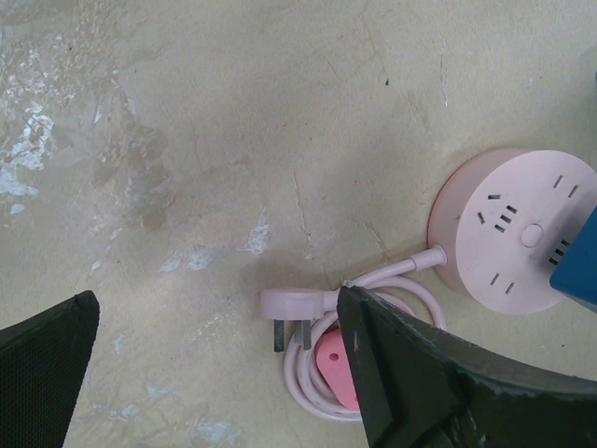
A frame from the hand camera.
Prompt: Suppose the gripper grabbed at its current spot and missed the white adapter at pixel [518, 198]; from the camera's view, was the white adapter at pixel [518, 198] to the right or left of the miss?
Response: Right

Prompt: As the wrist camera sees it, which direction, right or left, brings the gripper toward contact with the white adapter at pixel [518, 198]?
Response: Right

